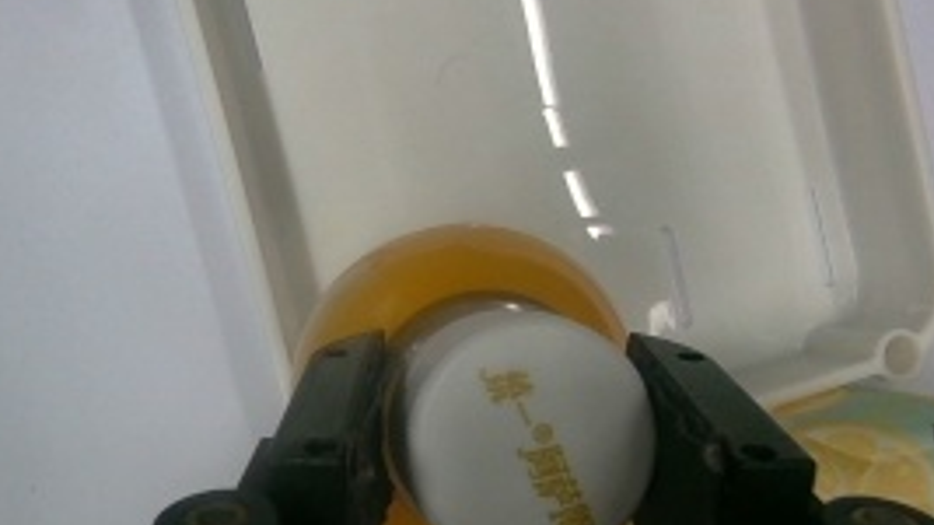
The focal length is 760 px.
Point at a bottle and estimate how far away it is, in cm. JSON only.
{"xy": [519, 442], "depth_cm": 8.9}
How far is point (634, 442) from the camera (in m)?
0.091
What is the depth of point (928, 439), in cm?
20.7
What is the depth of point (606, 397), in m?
0.091
